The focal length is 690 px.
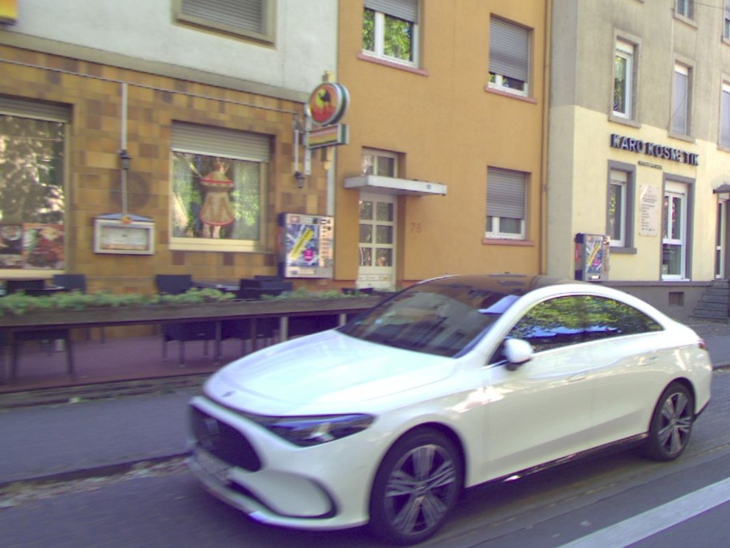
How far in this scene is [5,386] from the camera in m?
6.49

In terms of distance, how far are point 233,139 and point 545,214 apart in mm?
7392

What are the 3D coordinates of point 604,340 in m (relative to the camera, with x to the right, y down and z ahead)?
(1.81, 0.49, 5.07)

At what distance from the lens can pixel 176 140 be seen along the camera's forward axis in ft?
35.2

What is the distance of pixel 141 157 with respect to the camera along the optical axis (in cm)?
1018

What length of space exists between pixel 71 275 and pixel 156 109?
2.57 metres

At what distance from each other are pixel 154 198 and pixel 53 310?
404cm

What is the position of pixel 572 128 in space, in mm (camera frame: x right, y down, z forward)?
(4592, -3093, 14892)

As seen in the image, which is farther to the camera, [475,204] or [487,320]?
[475,204]

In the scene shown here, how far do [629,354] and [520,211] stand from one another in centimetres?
1034

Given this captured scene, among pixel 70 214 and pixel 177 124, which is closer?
pixel 70 214

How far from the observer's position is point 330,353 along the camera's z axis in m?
4.44

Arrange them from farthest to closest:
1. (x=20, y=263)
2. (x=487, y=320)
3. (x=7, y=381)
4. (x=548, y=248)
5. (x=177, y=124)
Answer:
(x=548, y=248)
(x=177, y=124)
(x=20, y=263)
(x=7, y=381)
(x=487, y=320)

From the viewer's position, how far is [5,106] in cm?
942

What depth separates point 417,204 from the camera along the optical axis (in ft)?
43.3

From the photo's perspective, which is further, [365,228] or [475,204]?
[475,204]

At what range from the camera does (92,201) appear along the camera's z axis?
9.80 m

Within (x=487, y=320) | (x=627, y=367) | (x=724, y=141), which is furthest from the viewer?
(x=724, y=141)

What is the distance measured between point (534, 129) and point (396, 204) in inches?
161

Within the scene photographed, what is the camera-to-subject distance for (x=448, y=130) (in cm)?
1365

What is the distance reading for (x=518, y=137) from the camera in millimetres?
14867

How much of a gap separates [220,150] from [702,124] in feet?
44.2

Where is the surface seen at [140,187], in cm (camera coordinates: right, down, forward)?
(-320, -119, 1019)
